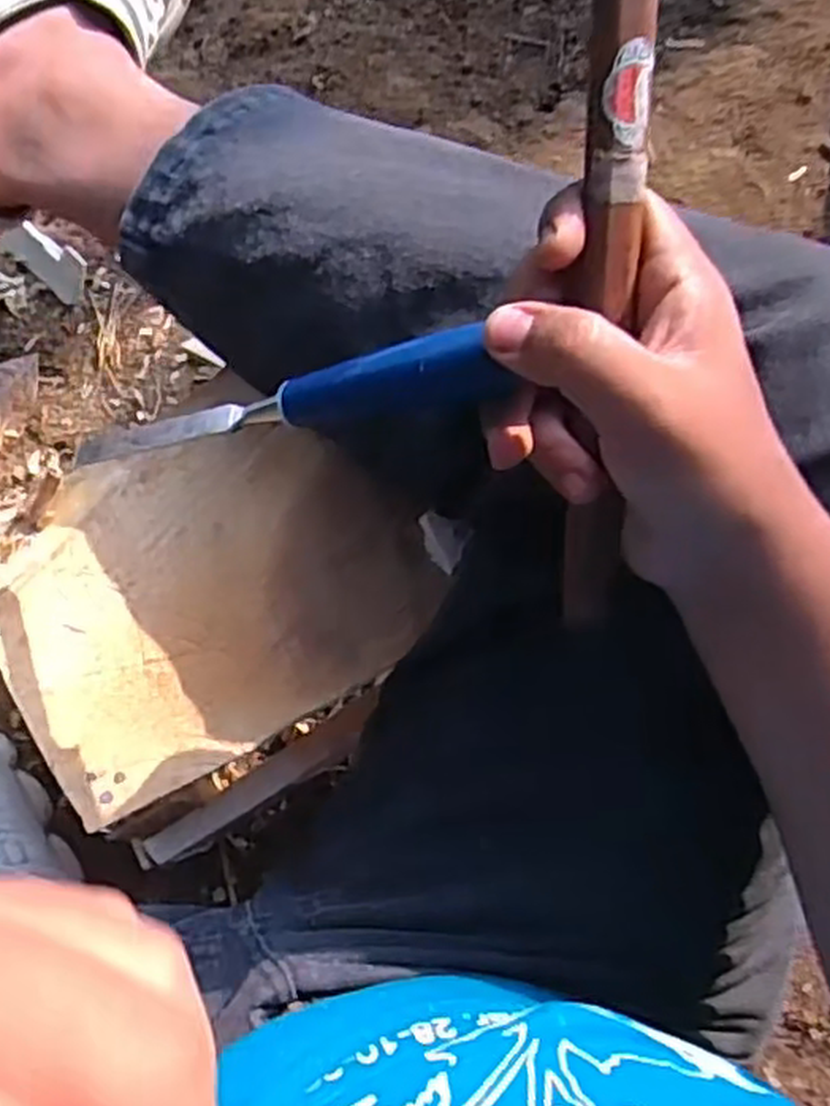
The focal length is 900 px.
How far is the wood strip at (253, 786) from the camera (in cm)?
52.9
